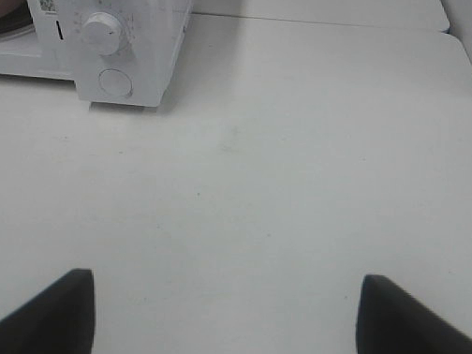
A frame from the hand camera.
### Determine the physical width of the round button located at column 115, row 82.
a. 65 mm
b. 35 mm
b.

### What's the z-distance of the round timer knob located at column 103, row 32 from the camera?
a. 1524 mm
b. 823 mm
c. 444 mm
c.

